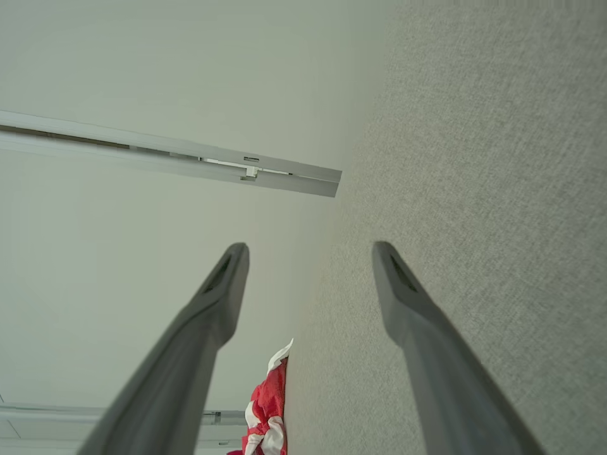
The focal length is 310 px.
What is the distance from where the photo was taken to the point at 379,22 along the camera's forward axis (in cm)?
60.1

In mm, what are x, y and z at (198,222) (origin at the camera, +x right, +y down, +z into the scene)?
(-270, -13, 793)

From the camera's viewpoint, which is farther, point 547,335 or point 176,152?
point 176,152

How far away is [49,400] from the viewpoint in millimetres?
1082

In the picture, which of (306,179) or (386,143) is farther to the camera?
(306,179)

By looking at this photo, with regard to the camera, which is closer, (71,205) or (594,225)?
(594,225)

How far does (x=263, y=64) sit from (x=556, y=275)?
0.629 metres

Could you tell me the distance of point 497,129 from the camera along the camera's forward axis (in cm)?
16.8

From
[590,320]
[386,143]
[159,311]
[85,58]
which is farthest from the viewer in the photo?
[159,311]

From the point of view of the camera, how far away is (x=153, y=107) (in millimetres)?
638

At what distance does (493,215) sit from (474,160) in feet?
0.121

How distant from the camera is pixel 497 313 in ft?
0.511

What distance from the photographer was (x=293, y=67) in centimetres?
62.9

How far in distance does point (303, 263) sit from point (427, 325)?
830mm

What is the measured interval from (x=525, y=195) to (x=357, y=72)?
58.6cm

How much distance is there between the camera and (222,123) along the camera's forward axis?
0.670 m

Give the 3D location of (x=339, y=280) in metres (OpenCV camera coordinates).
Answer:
(0.042, 0.062, 0.360)

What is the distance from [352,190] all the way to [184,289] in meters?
0.702

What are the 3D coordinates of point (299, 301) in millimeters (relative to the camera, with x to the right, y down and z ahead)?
(-13, 229, 967)

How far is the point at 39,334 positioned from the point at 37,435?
0.604 meters

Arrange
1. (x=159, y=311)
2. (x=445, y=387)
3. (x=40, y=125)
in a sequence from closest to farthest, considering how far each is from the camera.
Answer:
(x=445, y=387)
(x=40, y=125)
(x=159, y=311)

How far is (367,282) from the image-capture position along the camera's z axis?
287 millimetres

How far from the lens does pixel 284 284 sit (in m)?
0.931
